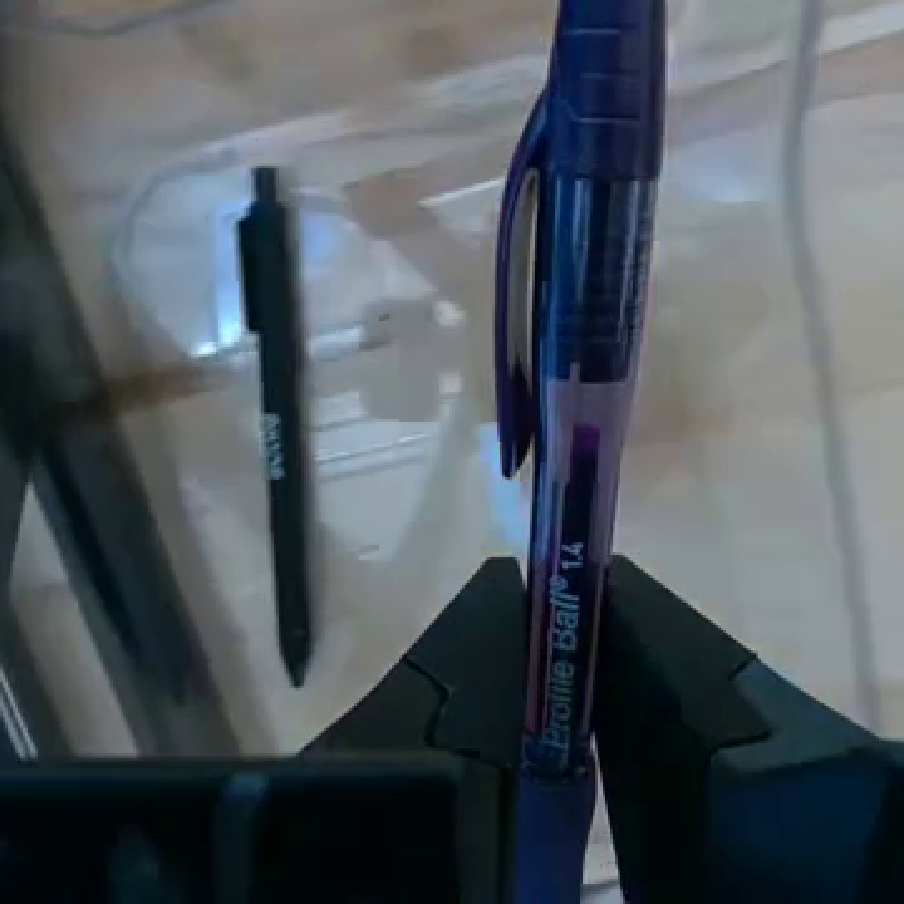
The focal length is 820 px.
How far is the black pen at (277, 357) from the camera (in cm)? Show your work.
Real size ≈ 14.1 cm
Opposite edges: (257, 169), (309, 656)
Apparent size = sqrt((309 - 257)^2 + (656 - 169)^2) = 490 px
Distance from the camera = focal length * real size / apparent size = 820 * 14.1 / 490 = 23.6 cm
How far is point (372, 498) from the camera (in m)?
0.237
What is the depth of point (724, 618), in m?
0.240
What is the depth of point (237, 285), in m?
0.224
